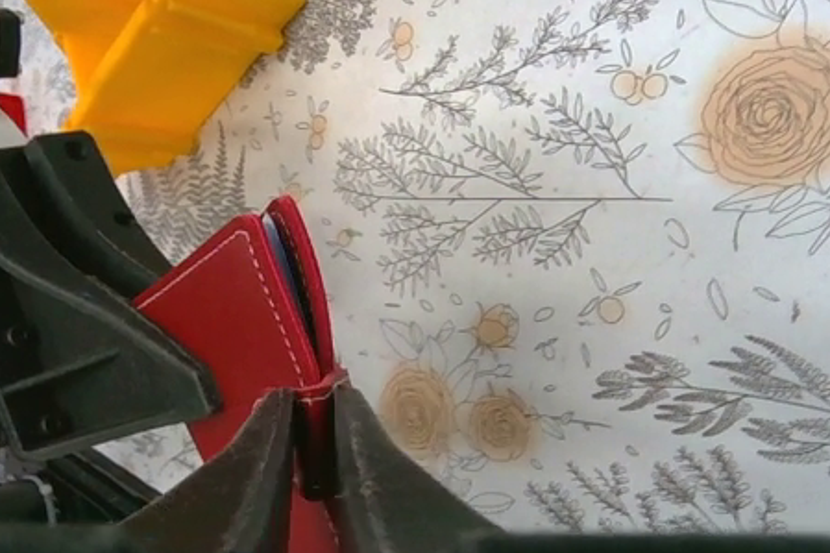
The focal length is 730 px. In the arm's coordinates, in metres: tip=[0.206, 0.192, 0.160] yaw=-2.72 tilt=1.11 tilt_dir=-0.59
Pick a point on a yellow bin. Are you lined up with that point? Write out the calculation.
Yellow bin: pixel (137, 15)
Going straight down, the gripper lands at: (317, 406)
Gap right in the picture ≈ -0.180 m
Gap up in the picture ≈ 0.151 m
Picture right, in the arm's axes = (cos(yaw), sin(yaw)) = (cos(-2.72), sin(-2.72)) = (-0.912, -0.409)
Picture up, in the arm's axes = (-sin(yaw), cos(yaw)) = (0.409, -0.912)
Move = gap right × picture right + gap up × picture up = -0.180 × (-0.912, -0.409) + 0.151 × (0.409, -0.912) = (0.226, -0.064) m
Goal = tip + move = (0.206, 0.192) + (0.226, -0.064) = (0.432, 0.128) m
Length of the move = √(0.226² + (-0.064)²) = 0.235 m
Lined up (within 0.02 m)? 0.235 ≥ 0.02, so no
